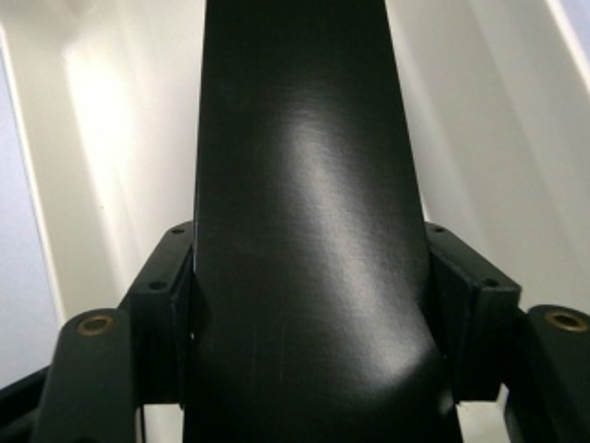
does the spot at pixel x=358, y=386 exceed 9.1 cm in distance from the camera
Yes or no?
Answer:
no
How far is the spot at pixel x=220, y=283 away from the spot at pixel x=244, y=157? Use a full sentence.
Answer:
The spot at pixel x=244, y=157 lies at a distance from the spot at pixel x=220, y=283 of about 2.8 cm.
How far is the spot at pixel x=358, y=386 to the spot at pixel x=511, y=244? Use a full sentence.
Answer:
The actual distance between the spot at pixel x=358, y=386 and the spot at pixel x=511, y=244 is close to 15.6 cm.
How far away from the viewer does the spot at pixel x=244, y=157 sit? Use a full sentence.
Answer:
The camera is separated from the spot at pixel x=244, y=157 by 8.7 cm.
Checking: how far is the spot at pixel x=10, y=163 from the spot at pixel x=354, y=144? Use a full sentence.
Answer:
From the spot at pixel x=10, y=163 to the spot at pixel x=354, y=144 it is 18.6 cm.
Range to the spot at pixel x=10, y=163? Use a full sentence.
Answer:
From the look of it, the spot at pixel x=10, y=163 is 19.0 cm from the camera.
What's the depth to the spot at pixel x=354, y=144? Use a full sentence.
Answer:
The camera is separated from the spot at pixel x=354, y=144 by 9.0 cm.
